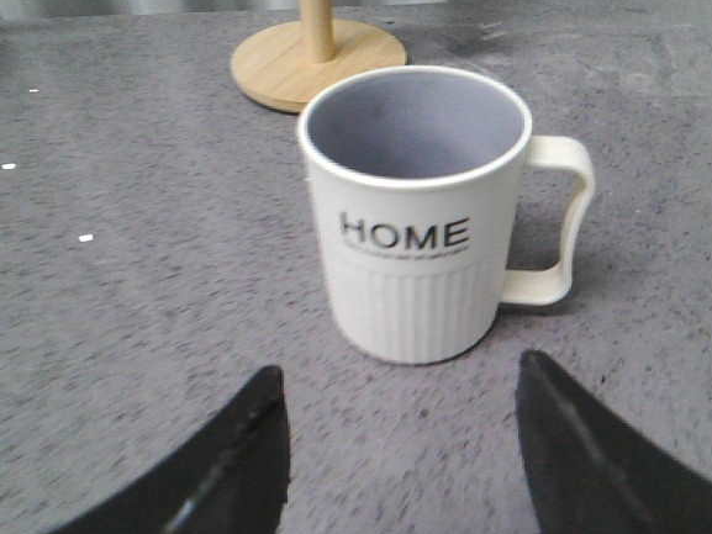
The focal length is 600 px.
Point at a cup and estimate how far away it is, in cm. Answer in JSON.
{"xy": [417, 152], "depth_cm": 24.3}
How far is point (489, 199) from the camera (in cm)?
18.4
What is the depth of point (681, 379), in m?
0.233
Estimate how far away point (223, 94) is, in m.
0.410
